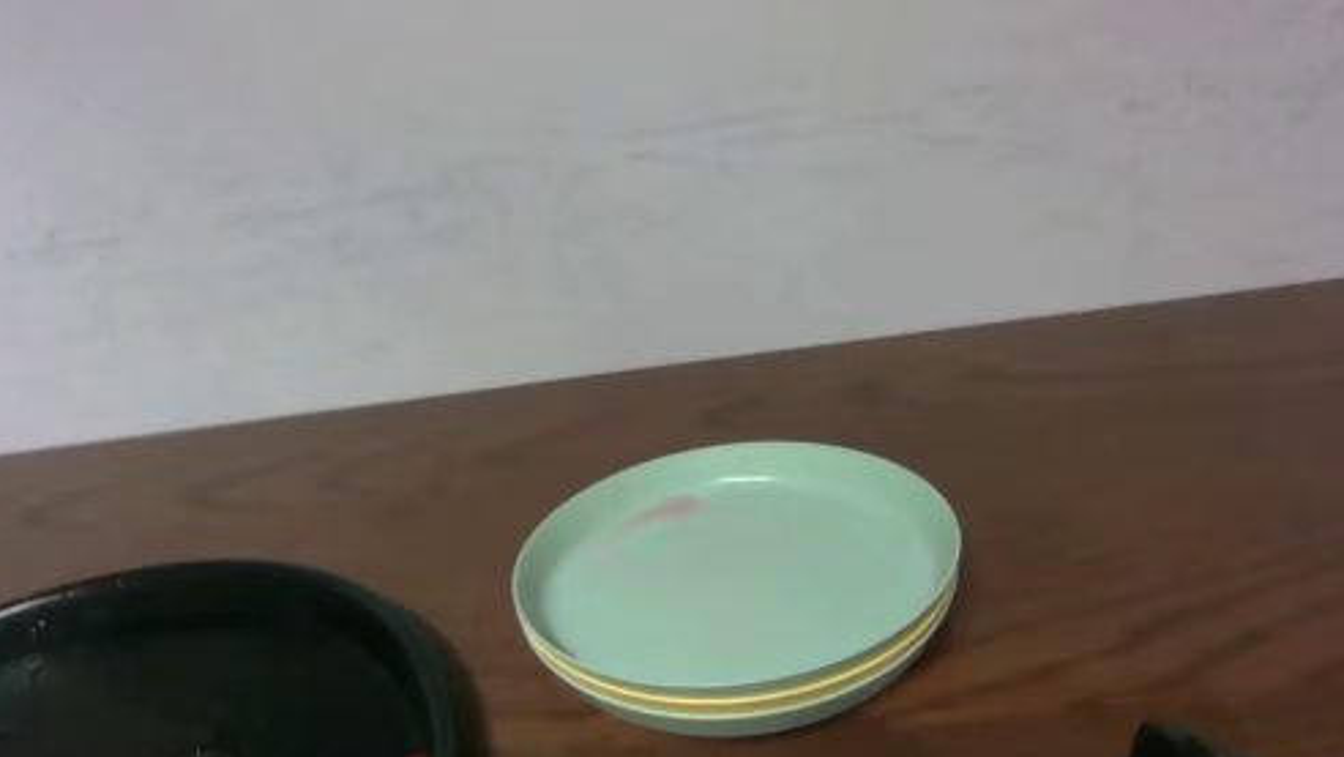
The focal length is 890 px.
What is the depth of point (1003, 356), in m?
0.553
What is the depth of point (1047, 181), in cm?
55.2
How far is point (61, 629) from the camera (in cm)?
42.0
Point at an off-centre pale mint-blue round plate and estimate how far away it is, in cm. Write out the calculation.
Position in the image: (730, 569)
Edges: (513, 580), (958, 557)
Size in pixels = sqrt((958 - 513)^2 + (580 - 557)^2) = 446 px
True size ≈ 18.4 cm
Depth = focal length * true size / size in pixels = 890 * 18.4 / 446 = 36.7 cm
